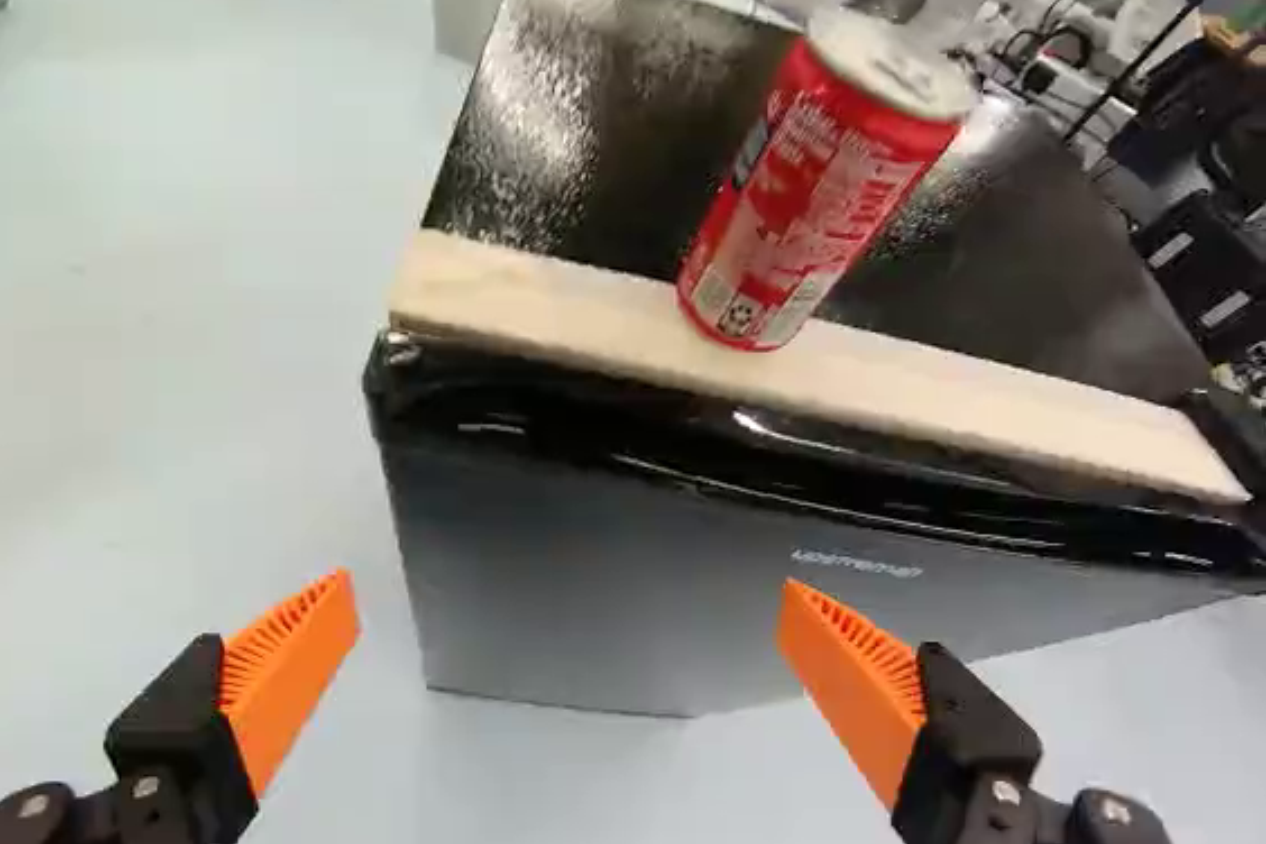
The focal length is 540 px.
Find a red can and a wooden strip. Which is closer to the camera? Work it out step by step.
Red can: pixel (822, 187), depth ≈ 16.7 cm
Wooden strip: pixel (553, 317), depth ≈ 23.2 cm
Compare the depths: 16.7 < 23.2
Closer to the camera: red can
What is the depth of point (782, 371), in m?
0.238
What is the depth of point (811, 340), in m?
0.252
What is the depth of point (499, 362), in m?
0.224
